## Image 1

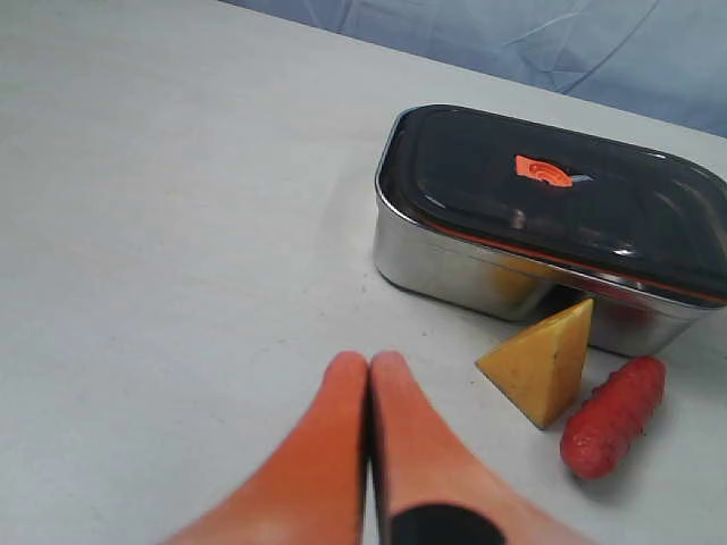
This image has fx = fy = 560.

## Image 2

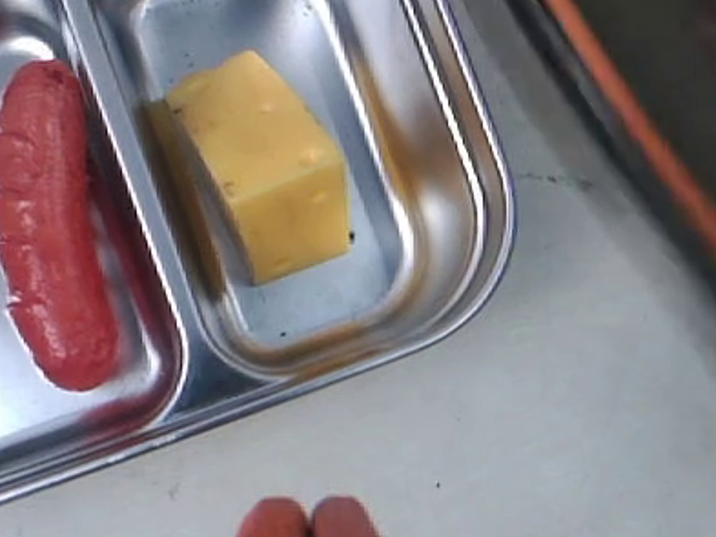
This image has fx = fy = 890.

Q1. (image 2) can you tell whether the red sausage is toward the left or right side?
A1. left

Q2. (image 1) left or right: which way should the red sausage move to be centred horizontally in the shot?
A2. left

